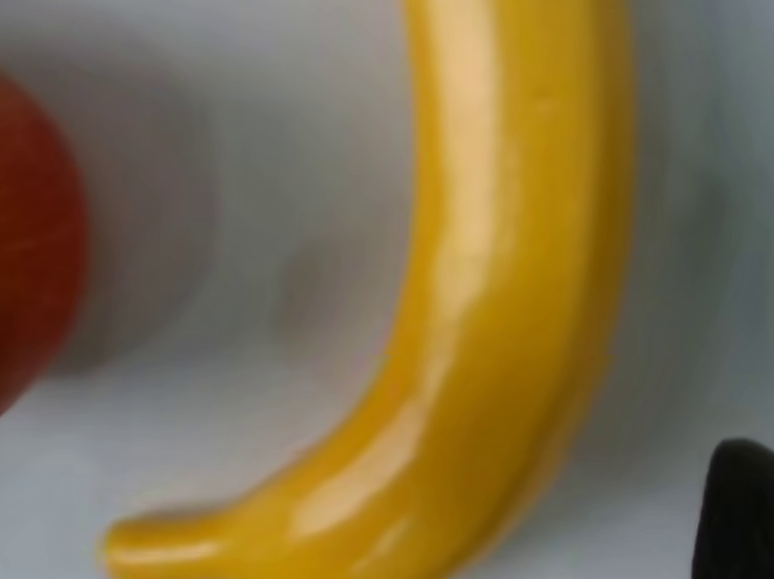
To center on the banana at (x=466, y=417), the arm must translate right.
Along the gripper's pointing direction, the banana at (x=466, y=417) lies ahead of the fingertips by 3.0 cm.
